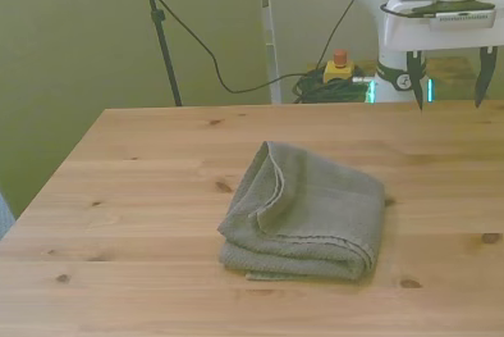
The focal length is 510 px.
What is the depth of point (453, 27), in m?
0.711
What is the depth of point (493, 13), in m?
0.703
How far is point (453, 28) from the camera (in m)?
0.711
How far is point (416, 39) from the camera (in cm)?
71.9
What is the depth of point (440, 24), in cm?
70.9
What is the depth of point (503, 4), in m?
0.694
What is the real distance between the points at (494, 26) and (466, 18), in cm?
4.1
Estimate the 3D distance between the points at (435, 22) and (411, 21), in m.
0.034
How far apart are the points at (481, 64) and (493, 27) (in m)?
0.058
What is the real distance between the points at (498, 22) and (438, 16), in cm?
8.4
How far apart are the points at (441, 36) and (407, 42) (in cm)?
4.9
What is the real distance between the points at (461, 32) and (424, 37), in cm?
5.2
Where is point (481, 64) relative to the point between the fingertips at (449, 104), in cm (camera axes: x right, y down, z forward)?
3.7, -5.5, -4.2
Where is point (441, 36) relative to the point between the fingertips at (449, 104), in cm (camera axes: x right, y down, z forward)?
-2.7, -9.1, -6.7
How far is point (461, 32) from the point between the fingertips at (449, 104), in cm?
11.9
